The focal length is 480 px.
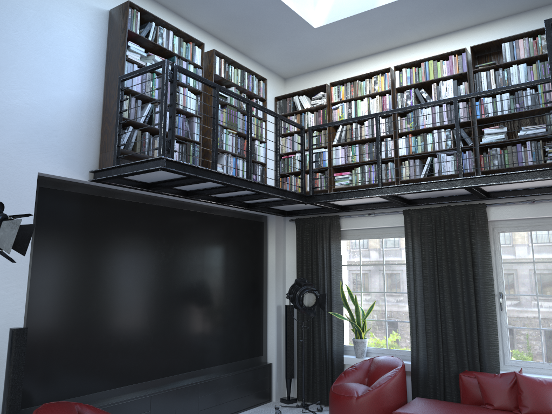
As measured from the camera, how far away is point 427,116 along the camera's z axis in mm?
5591

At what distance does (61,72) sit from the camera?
13.7 ft

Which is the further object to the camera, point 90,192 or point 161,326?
point 161,326

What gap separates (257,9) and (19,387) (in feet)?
14.0

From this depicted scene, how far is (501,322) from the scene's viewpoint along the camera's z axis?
16.9ft

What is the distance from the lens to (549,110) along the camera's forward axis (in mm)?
4954

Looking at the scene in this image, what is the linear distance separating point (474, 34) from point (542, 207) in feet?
7.17

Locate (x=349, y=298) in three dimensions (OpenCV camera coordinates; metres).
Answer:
(0.95, 1.45, 6.24)

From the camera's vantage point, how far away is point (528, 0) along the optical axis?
5165 millimetres

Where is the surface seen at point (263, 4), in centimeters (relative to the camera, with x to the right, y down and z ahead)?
(-13, -202, 524)

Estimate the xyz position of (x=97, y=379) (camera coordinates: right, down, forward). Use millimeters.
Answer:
(-1594, 1718, 4275)

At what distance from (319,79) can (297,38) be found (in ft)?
3.26

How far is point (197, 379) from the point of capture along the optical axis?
17.2ft

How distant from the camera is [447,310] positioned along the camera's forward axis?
526 cm

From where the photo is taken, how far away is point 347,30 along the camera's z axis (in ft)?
19.1

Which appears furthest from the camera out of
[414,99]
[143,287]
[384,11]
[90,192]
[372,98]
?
[372,98]

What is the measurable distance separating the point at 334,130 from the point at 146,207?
2.73 meters

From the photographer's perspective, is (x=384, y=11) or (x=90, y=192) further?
(x=384, y=11)

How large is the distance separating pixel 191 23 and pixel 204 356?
3842mm

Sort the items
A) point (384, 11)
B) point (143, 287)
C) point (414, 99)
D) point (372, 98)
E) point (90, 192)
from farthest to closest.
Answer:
point (372, 98) → point (414, 99) → point (384, 11) → point (143, 287) → point (90, 192)

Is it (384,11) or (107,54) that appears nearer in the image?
(107,54)

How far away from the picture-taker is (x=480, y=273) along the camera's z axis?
5126 millimetres

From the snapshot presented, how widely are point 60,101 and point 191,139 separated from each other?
4.37 feet
